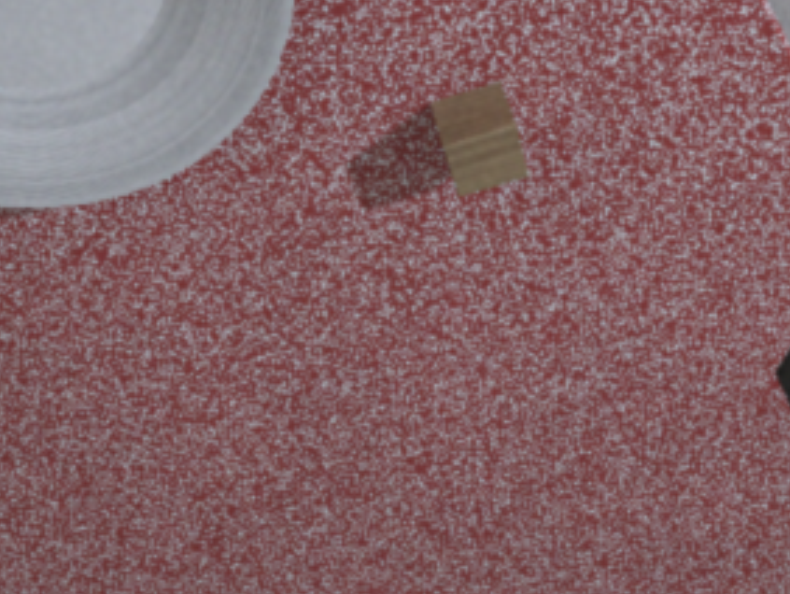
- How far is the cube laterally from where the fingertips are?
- 2.7 inches to the right
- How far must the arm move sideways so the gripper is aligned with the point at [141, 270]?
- 1.8 inches to the left
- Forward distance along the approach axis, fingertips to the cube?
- 7.0 inches
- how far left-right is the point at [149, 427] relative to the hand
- 2.0 inches to the left
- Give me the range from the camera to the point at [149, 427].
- 18.5 inches
